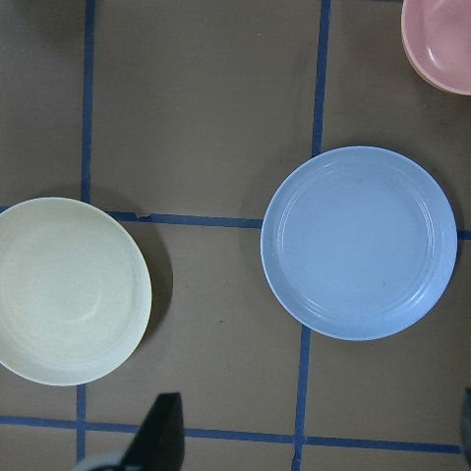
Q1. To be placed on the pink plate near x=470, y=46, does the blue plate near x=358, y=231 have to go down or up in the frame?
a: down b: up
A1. b

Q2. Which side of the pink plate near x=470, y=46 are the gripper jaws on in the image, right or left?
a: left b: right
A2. a

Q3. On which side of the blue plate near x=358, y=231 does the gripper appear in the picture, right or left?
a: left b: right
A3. a

